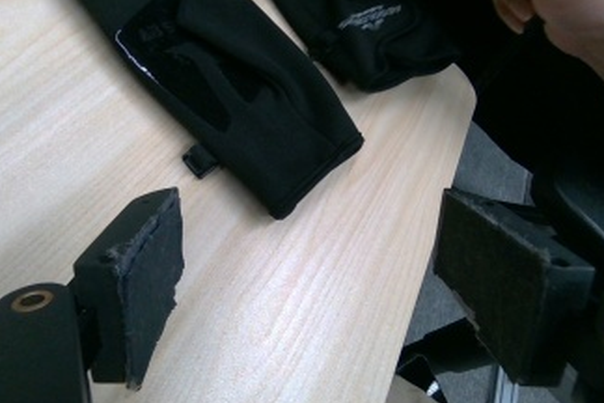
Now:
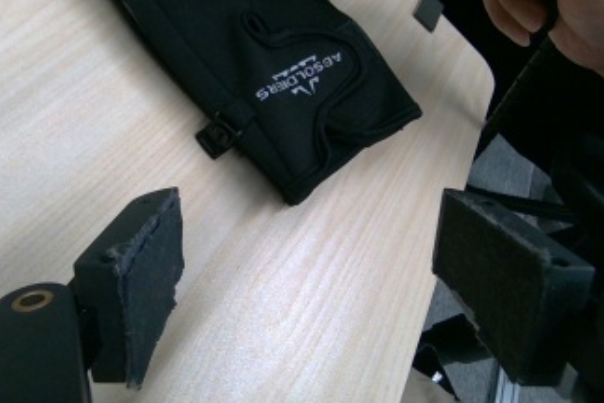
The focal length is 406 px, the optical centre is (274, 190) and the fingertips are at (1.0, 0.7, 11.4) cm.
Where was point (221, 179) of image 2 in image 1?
[209, 197]
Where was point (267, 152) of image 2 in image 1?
[250, 170]
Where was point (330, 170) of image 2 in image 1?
[308, 188]
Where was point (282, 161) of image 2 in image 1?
[265, 179]
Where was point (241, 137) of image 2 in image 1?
[224, 157]
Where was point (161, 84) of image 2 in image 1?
[148, 112]
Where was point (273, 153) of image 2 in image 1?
[257, 172]
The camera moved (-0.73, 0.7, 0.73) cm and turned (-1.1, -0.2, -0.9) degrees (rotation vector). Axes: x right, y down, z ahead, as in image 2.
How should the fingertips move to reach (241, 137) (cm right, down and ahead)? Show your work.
Same point in image 1: (224, 157)
Lens distortion: small
Corrected for the turn = (224, 157) rotated by (1.1, 0.2, 0.9) degrees = (226, 148)
Shift in x = 226 − 241 = -15 px
Pixels from centre = 226 − 274 = -48 px
Depth = (focal length × move right − pixels from centre × move ahead) ÷ shift = (406 × (-0.73) − (-48) × 0.73) ÷ (-15) = (-296.38 − (-35.04)) ÷ (-15) = -261.34 ÷ (-15) = 17.4 cm
Right of the camera = (x − centre x) × depth ÷ focal length = (241 − 274) × 17.4 ÷ 406 = -1.4 cm
Down from the camera = (y − centre y) × depth ÷ focal length = (137 − 190) × 17.4 ÷ 406 = -2.3 cm
From the fingertips = (right, down, depth) − fingertips = (-1.4, -2.3, 17.4) − (1.0, 0.7, 11.4) = (-2.4, -3.0, 6.0) cm
Between the fingers? no
